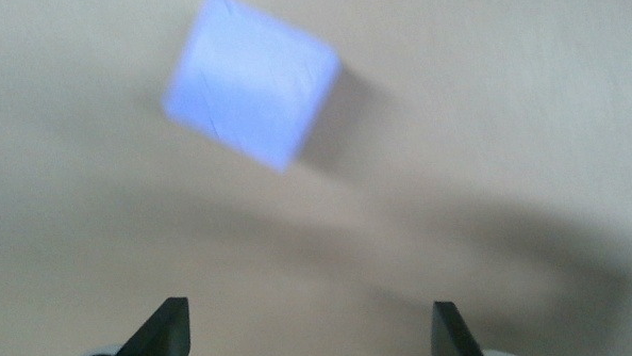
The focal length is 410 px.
left-right and up-down from the gripper axis to the block - Left by 2.7 cm / up by 9.7 cm.
the block camera range - 18.3 cm.
